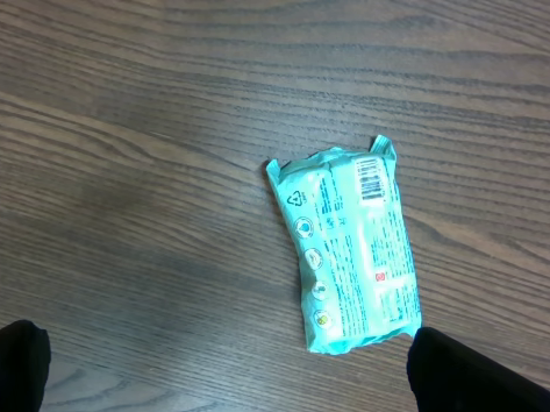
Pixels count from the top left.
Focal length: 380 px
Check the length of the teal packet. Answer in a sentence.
Taking its longest dimension, the teal packet measures about 12.1 centimeters.
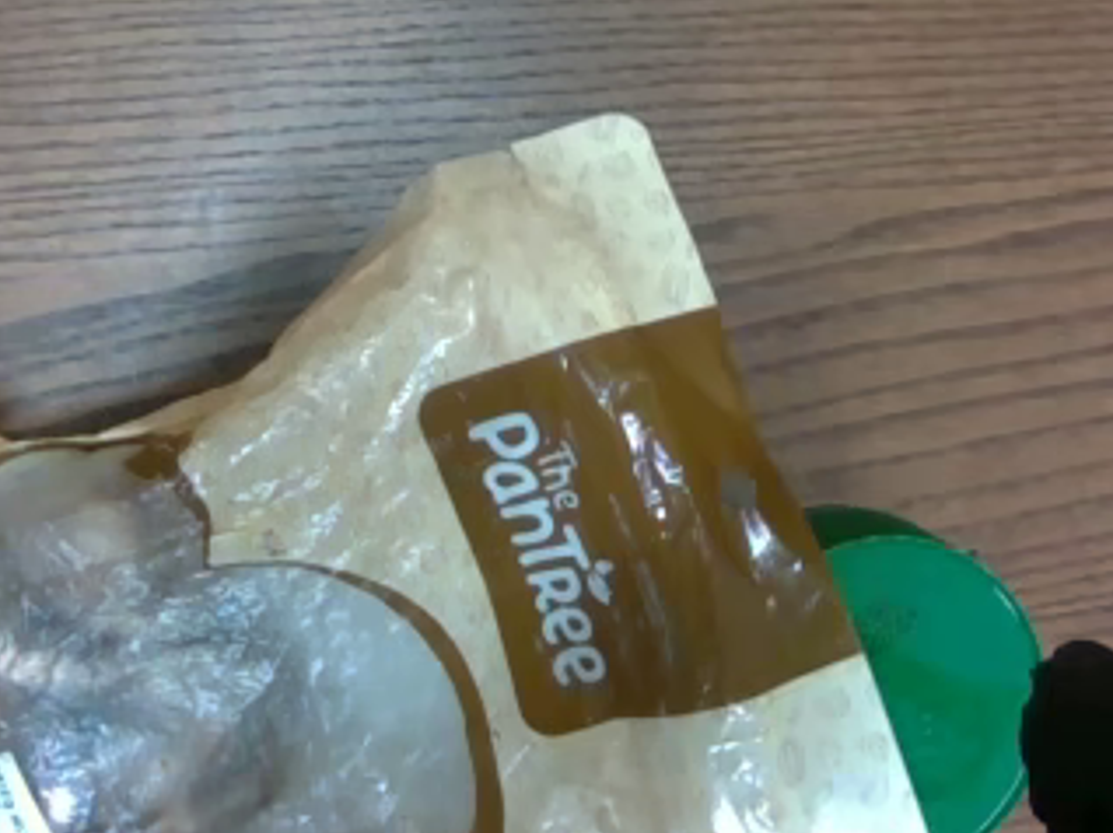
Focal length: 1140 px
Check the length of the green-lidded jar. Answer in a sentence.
Taking its longest dimension, the green-lidded jar measures about 5.8 centimeters.
